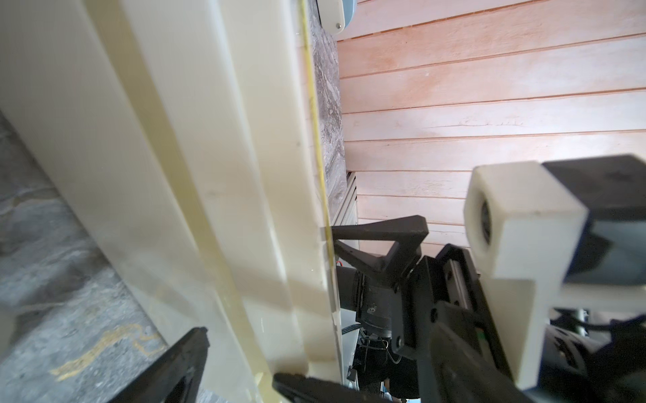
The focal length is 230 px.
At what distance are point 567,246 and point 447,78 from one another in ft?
1.585

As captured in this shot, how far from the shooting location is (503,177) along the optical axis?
3.05 inches

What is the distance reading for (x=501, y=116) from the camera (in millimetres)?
442

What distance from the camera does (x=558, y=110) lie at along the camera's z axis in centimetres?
41.1

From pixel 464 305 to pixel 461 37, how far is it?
0.469 m

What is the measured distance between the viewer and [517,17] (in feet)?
1.216

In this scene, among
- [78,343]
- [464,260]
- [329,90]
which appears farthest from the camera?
[329,90]

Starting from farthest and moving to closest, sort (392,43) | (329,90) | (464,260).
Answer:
(392,43), (329,90), (464,260)

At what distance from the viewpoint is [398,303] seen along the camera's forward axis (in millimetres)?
182

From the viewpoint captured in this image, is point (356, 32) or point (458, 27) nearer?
point (458, 27)

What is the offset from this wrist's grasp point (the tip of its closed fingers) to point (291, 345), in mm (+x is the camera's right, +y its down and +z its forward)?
(-12, 9, 9)

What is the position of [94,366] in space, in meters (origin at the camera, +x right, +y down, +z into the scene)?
(-0.105, 0.071, 0.106)

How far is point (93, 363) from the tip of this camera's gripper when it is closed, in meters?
0.107

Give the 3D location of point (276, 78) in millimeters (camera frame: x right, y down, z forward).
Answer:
(-10, -29, 54)

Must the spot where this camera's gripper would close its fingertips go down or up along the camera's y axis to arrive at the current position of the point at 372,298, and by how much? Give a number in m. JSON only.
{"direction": "down", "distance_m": 0.076}

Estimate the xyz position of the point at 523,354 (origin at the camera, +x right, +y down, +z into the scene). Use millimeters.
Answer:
(76, 51, 83)

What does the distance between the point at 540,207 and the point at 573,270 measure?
0.065ft

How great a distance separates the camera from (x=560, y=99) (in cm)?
40.3

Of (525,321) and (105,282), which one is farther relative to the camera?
(105,282)

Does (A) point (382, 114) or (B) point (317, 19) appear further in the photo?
(A) point (382, 114)

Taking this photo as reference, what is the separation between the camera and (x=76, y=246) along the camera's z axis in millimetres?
98

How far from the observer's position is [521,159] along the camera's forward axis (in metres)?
0.467

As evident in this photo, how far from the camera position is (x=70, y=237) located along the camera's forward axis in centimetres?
9.6

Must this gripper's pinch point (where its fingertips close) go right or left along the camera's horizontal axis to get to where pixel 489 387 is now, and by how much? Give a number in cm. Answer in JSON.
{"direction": "right", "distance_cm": 4.9}

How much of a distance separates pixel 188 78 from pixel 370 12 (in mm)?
505

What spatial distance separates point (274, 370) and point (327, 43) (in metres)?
0.398

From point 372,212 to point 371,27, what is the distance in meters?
0.401
